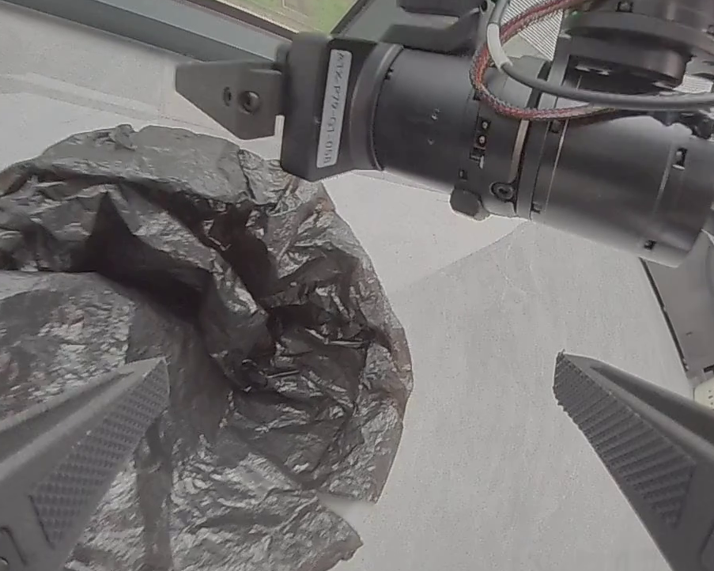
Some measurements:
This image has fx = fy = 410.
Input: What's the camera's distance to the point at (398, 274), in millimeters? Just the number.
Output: 646
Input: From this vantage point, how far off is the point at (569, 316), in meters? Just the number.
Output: 0.953
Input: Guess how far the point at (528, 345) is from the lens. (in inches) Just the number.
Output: 31.6
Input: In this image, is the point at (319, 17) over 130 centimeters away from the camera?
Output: no
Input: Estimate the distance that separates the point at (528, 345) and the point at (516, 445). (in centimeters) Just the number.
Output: 20.6
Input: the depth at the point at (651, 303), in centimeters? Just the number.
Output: 142.9
